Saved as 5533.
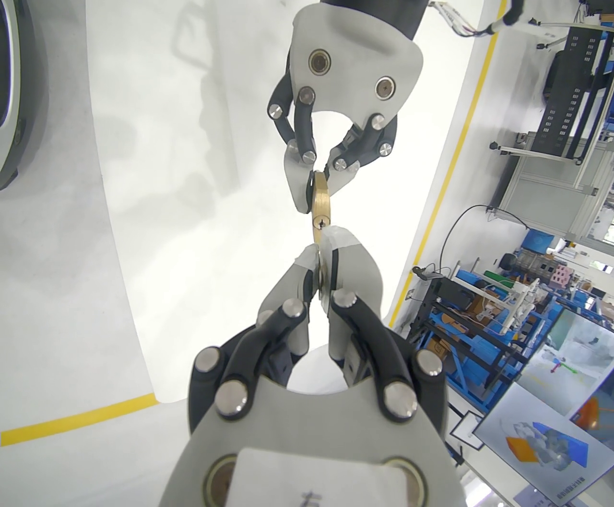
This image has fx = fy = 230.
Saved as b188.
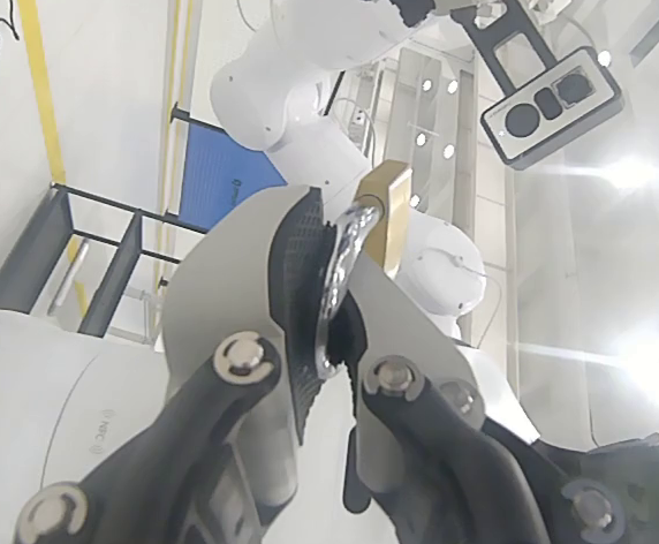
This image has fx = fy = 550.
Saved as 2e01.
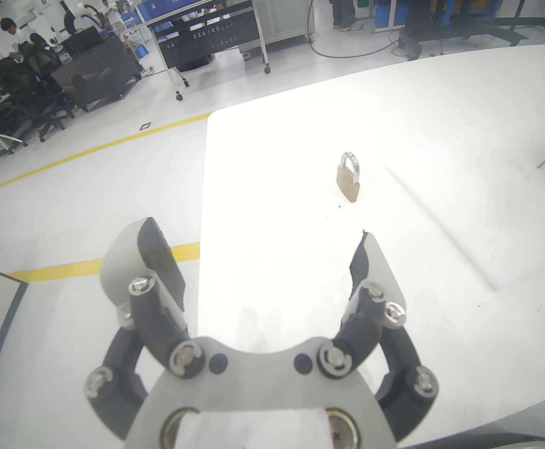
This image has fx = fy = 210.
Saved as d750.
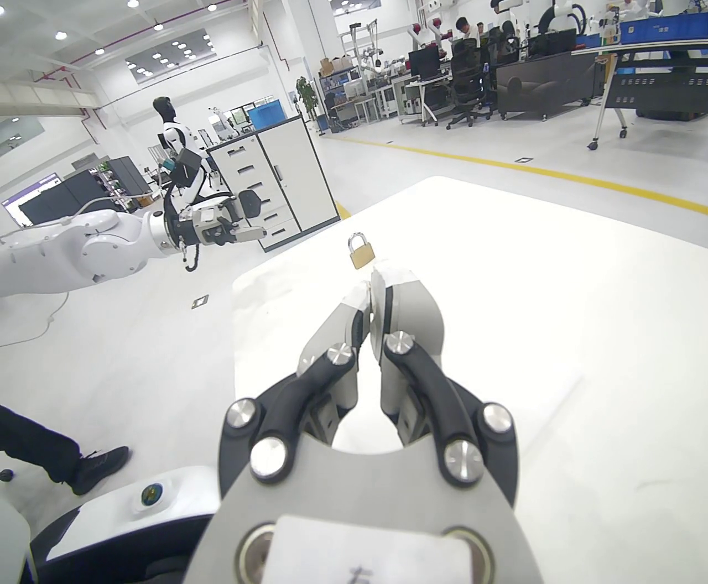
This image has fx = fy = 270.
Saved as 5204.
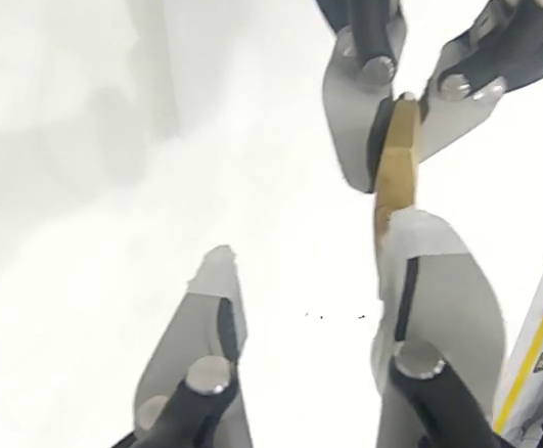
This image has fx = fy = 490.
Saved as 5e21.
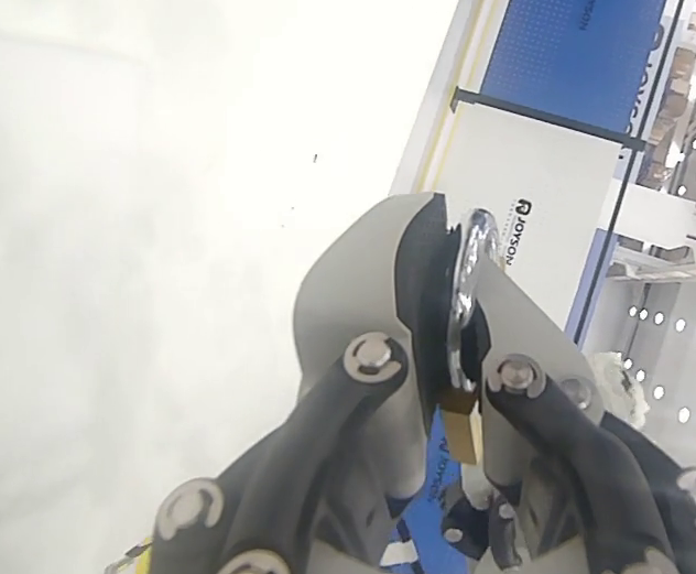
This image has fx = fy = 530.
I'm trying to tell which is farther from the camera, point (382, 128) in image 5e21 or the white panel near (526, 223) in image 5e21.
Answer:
The white panel near (526, 223) in image 5e21.
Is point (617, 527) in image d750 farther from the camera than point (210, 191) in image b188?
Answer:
Nope.
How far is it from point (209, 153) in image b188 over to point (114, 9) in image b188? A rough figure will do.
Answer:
About 8ft.
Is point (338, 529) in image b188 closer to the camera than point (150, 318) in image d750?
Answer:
Yep.
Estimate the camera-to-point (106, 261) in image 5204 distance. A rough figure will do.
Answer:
About 1ft.
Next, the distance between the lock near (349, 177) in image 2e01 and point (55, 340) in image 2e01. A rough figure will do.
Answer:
About 6ft.
